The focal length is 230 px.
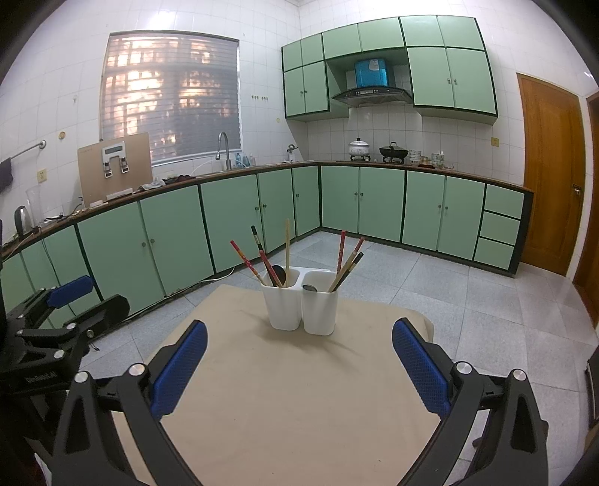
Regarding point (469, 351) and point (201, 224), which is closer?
point (469, 351)

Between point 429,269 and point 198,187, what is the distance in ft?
6.059

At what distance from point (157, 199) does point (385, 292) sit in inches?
62.20

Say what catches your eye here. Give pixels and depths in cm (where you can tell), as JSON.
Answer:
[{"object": "dark spoon", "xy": [279, 274]}, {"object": "metal spoon", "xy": [310, 287], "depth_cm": 40.3}, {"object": "beige table", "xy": [292, 393], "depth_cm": 33.5}, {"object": "white two-compartment utensil holder", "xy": [301, 308], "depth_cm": 45.1}]

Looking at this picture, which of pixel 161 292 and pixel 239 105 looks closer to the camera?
pixel 161 292

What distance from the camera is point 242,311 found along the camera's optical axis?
0.549 metres

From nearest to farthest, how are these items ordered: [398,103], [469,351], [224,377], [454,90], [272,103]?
1. [224,377]
2. [469,351]
3. [454,90]
4. [398,103]
5. [272,103]

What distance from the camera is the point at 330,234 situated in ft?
8.211

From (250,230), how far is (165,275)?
757 mm

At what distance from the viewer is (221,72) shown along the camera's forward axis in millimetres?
1661

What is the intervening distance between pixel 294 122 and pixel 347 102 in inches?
30.92

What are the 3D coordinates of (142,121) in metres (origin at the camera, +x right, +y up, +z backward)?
(-1.284, 1.093, -1.313)

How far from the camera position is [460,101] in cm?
123.4

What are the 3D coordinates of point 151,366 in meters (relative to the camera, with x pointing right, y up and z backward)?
(-0.061, -0.046, -0.072)

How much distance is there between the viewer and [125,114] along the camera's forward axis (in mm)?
1171

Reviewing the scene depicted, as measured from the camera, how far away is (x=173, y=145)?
1611 mm

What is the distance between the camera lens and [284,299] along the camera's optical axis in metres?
0.432

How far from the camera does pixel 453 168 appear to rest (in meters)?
1.823
